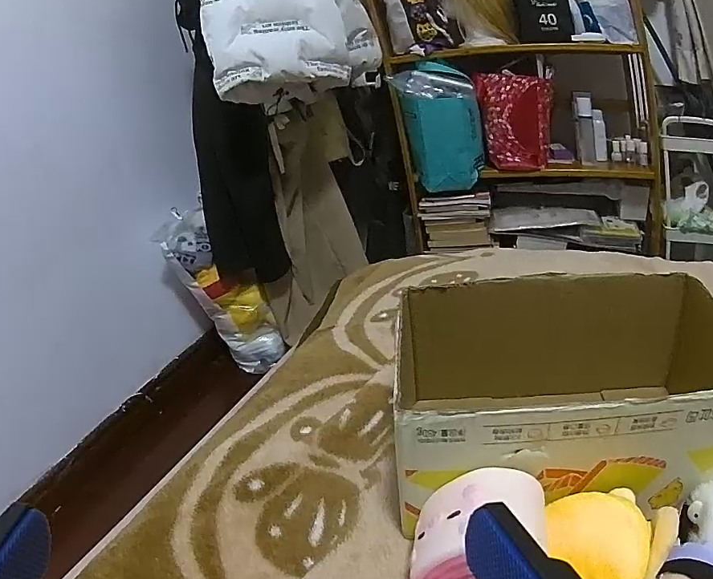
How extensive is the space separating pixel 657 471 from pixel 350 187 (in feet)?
3.810

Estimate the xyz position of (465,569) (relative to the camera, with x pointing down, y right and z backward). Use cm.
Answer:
(13.4, 6.0, -21.3)

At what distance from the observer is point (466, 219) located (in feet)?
4.203

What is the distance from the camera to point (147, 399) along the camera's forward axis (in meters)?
1.187

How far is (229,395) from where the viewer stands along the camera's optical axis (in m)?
1.314

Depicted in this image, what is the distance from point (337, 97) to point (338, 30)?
338 millimetres

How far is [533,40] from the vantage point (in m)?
1.083

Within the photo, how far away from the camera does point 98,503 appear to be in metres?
0.958

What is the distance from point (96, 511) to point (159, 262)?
0.660 m

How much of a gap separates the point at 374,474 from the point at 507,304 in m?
0.161

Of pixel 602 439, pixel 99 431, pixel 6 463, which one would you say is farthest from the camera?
pixel 99 431

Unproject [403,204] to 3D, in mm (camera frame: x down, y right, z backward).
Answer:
(-238, 135, -1370)

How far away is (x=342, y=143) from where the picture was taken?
4.191ft

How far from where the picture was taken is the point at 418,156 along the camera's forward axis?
1243 mm

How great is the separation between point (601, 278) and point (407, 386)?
175 mm

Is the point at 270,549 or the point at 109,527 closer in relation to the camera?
the point at 270,549

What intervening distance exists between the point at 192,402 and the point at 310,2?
1074 mm

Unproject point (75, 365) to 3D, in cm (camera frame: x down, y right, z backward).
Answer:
(16.3, -64.6, -100.3)

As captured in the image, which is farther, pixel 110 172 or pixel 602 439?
pixel 110 172

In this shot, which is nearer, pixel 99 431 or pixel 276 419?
pixel 276 419

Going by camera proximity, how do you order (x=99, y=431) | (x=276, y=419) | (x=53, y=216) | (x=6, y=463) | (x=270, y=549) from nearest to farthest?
(x=270, y=549) → (x=276, y=419) → (x=6, y=463) → (x=53, y=216) → (x=99, y=431)

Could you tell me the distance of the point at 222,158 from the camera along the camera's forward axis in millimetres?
1104

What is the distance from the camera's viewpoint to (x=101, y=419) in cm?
107.0
